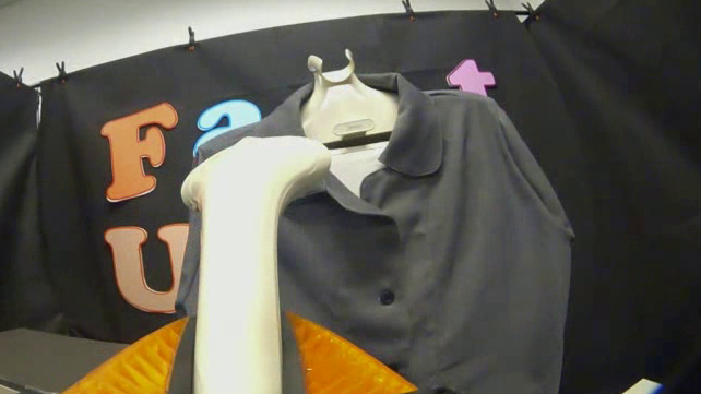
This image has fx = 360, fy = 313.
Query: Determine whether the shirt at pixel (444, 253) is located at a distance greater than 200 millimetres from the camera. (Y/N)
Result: Y.
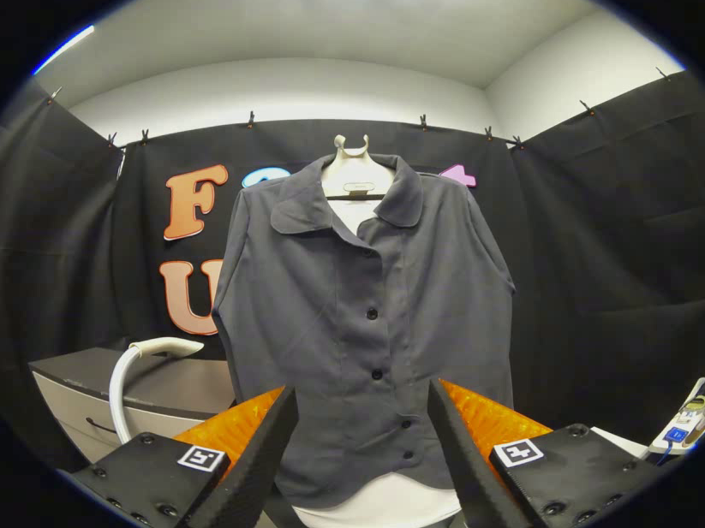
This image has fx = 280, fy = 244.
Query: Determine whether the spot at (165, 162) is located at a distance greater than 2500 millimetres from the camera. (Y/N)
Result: N.
